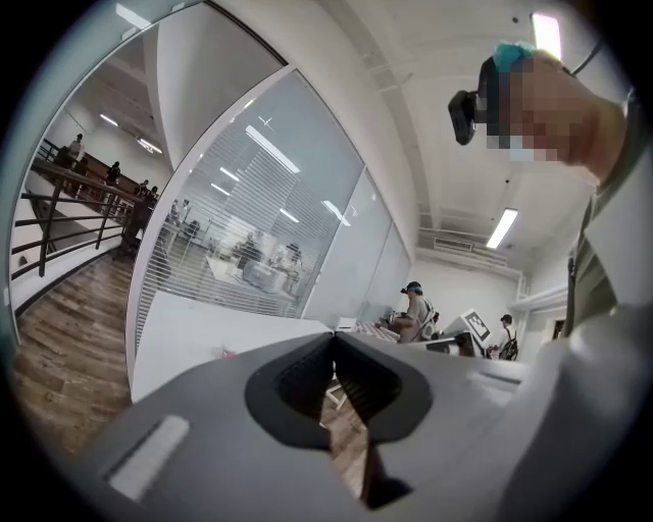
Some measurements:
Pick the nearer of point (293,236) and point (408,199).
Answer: Point (293,236).
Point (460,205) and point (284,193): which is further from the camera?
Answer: Point (460,205).
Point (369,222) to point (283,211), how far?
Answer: 3.6 feet.
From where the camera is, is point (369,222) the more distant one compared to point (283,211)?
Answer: Yes.
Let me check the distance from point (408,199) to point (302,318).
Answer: 8.9 feet.
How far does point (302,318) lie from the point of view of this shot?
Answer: 4.0 feet.
